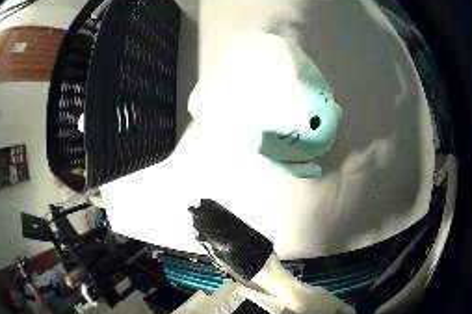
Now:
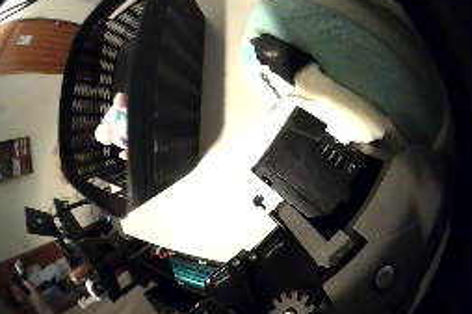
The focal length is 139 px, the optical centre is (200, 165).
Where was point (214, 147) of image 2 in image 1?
[191, 130]
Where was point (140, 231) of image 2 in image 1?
[127, 228]
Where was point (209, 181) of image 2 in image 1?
[188, 167]
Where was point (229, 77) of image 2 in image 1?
[203, 60]
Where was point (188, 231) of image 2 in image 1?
[172, 224]
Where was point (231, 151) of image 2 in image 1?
[208, 132]
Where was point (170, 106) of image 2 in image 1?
[137, 85]
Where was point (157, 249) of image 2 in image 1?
[153, 253]
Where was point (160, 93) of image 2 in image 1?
[126, 71]
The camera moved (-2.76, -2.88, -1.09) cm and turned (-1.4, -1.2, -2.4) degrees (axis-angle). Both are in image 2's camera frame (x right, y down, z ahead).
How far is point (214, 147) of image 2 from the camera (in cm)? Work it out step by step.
Match in image 1: (191, 130)
Lens distortion: small
With the camera's turn undone = (191, 130) rotated by (1.4, 1.2, 2.4) degrees = (195, 126)
Parallax in y = 126 - 147 = -21 px
Pixels from centre = 126 - 165 = -39 px
Depth = (focal length * move down - pixels from centre * move ahead) / parallax = (139 * (-2.88) - (-39) * (-1.09)) / (-21) = (-400.32 - 42.51) / (-21) = -442.83 / (-21) = 21.1 cm
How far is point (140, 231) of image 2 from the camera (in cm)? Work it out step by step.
Match in image 1: (127, 228)
Lens distortion: too large to triangulate
Depth by eye: about 34.0 cm
